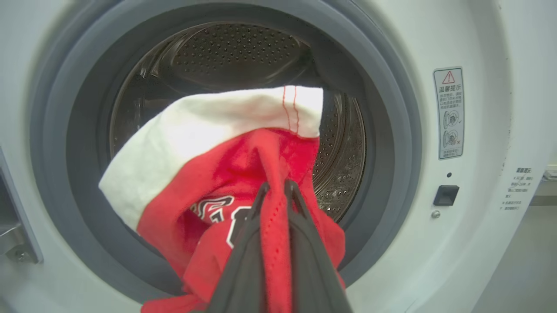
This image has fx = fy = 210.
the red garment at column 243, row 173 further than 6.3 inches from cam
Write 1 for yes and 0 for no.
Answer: 0
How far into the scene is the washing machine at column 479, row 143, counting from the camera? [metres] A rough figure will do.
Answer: Approx. 0.19 metres
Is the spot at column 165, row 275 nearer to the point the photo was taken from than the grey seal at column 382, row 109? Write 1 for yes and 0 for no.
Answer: 0
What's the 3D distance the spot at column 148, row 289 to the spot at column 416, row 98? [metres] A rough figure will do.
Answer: Approx. 0.31 metres
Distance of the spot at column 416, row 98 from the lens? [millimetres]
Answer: Approx. 173 millimetres
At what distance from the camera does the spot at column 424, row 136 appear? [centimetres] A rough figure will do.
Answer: Approx. 19 centimetres
